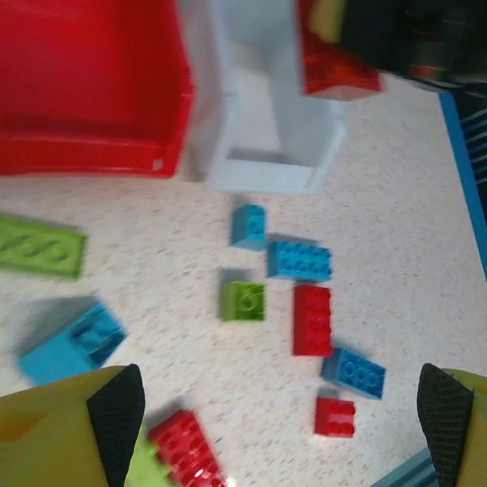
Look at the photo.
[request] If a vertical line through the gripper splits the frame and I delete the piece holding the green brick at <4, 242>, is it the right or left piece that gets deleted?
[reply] left
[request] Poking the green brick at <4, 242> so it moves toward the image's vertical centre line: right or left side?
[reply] left
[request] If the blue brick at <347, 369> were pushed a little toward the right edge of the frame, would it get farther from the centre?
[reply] yes
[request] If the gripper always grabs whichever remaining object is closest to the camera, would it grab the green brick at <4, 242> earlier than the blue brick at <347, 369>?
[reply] yes
